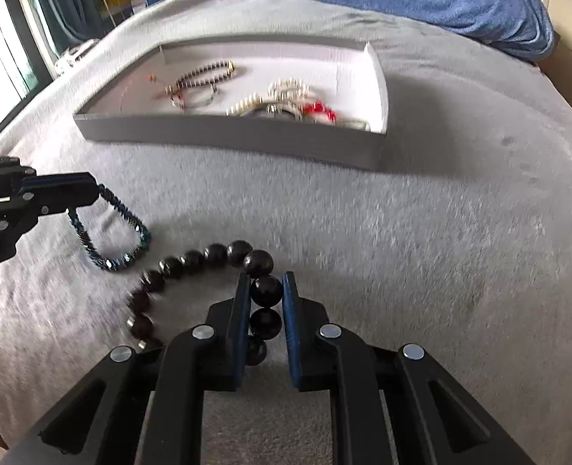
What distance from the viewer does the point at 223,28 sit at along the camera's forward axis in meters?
0.39

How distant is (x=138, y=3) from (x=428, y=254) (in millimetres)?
2230

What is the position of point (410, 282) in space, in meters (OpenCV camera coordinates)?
(0.074, 0.030, 0.144)

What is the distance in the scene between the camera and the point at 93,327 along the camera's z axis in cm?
12.4

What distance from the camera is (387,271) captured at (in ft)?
0.49

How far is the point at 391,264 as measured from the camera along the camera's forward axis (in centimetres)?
15.0

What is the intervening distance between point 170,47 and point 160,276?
33.6 centimetres

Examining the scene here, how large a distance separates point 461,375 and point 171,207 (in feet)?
0.70

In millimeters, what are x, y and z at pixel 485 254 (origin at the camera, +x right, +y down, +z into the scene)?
(142, 18, 150)

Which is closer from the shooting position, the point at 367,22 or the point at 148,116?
the point at 148,116

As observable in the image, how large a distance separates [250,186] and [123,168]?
0.387 ft

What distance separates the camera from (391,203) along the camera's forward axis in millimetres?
174

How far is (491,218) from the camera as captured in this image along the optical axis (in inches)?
6.52

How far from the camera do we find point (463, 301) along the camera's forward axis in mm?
135

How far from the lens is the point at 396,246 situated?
0.16 metres

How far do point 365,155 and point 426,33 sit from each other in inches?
22.28

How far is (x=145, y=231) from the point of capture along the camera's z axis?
0.16 meters

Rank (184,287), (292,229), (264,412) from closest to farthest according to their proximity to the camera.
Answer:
(264,412) → (184,287) → (292,229)

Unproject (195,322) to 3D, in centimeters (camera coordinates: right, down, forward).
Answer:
(-4.8, 4.9, 13.3)

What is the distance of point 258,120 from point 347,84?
0.15 metres

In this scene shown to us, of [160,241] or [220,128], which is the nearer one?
[160,241]

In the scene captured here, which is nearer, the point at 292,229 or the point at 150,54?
the point at 292,229

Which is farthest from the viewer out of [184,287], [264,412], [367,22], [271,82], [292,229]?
[367,22]
